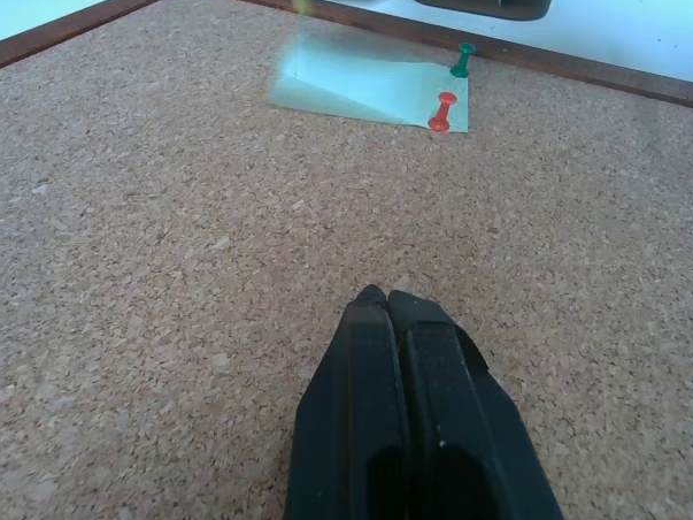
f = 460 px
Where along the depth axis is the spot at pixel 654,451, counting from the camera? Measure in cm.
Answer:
Close to 8.9 cm.
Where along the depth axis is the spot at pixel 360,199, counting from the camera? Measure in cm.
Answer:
Close to 13.7 cm.
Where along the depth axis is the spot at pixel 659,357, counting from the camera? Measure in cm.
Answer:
Close to 10.4 cm.
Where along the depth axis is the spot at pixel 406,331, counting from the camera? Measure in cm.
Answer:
Close to 7.8 cm.
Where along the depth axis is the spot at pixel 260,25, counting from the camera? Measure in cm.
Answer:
Close to 22.3 cm.
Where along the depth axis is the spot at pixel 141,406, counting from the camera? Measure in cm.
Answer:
Close to 9.2 cm.
